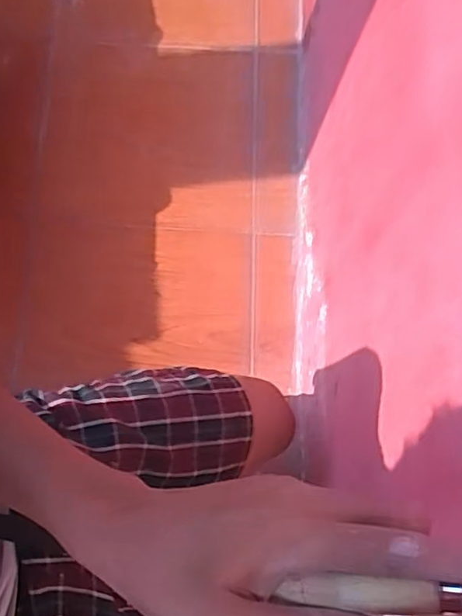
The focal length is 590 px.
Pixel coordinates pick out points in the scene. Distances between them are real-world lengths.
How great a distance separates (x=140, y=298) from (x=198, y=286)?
0.348 ft

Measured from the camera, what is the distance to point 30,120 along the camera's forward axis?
123.3 cm

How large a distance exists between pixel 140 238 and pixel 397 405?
0.628m

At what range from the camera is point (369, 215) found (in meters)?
0.831

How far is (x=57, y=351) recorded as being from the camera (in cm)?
97.9

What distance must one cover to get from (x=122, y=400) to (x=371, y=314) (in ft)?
1.019

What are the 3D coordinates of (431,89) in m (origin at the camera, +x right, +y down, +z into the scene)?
(0.193, -0.210, 0.711)

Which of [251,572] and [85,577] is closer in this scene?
[251,572]

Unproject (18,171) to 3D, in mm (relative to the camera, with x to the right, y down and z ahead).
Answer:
(-427, -259, 1175)

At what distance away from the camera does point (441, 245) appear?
2.021 feet

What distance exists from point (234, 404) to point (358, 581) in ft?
1.615

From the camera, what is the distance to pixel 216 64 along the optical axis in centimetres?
129.8

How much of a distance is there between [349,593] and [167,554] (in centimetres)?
7.4

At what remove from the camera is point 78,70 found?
1.289 meters

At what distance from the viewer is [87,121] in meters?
1.245

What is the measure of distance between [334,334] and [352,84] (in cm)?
35.2

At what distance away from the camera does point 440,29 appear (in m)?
0.706

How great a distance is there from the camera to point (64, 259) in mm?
1077

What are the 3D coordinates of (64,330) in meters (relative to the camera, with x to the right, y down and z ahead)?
(-0.294, 0.044, 0.997)
